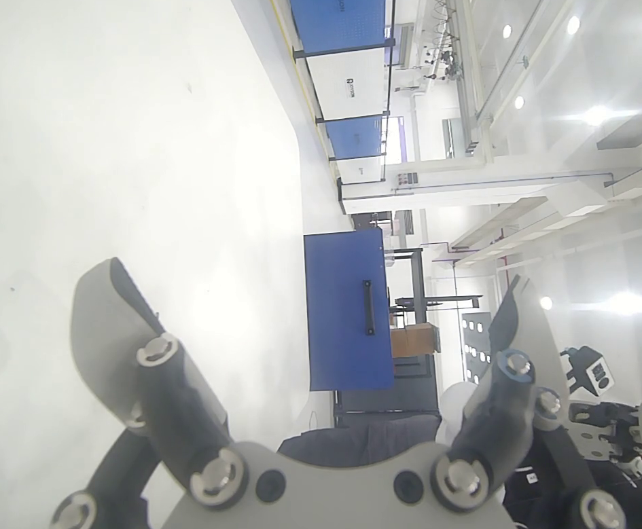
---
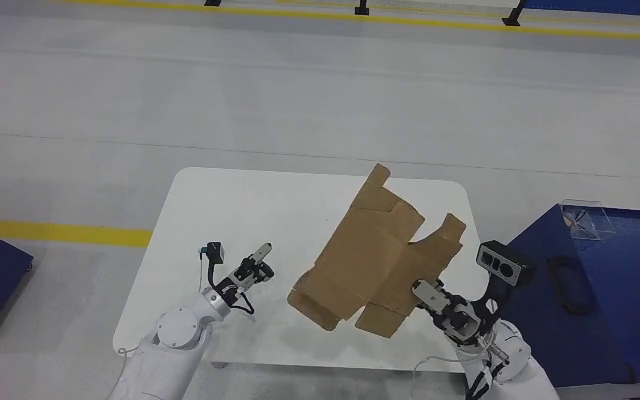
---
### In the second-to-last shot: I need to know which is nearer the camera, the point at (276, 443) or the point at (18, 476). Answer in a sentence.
It looks like the point at (18, 476) is nearer.

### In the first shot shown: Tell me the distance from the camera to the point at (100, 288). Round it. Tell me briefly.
3 inches, roughly.

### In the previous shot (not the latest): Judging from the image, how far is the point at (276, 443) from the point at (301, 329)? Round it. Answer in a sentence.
That's roughly 10 inches.

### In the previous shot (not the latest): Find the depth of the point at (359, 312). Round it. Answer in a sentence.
The depth is 32 inches.

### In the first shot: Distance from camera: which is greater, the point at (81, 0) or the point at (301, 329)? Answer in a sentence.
The point at (301, 329) is further.

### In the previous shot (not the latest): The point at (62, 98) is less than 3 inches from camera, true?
Nope

